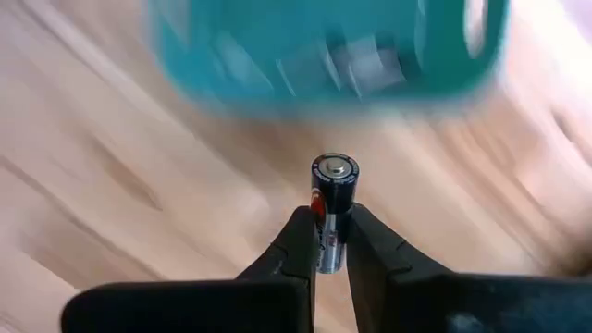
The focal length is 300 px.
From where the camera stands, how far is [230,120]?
0.188 meters

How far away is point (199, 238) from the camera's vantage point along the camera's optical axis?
7.84 inches

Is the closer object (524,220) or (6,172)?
(6,172)

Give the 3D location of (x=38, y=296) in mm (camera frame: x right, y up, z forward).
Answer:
(-175, -86, 196)

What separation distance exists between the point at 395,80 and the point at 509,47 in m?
0.081

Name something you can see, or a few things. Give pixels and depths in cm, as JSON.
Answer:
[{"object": "blurred teal bin", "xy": [323, 46], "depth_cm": 18.2}, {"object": "dark battery", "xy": [334, 200], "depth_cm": 9.0}]

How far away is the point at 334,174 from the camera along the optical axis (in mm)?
88

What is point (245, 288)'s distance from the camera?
0.113 ft

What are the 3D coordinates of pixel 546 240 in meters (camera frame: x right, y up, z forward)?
(0.183, -0.055, 0.223)

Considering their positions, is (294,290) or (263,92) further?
(263,92)

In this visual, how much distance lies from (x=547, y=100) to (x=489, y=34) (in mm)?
63

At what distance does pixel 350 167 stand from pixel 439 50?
0.145 metres

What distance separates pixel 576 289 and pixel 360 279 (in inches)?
1.83

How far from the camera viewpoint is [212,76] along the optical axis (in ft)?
0.597

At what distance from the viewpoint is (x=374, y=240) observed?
0.075 metres

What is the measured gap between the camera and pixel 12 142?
17.9 centimetres

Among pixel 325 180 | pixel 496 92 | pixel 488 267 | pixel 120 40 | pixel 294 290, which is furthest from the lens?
pixel 488 267

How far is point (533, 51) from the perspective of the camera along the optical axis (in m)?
0.198
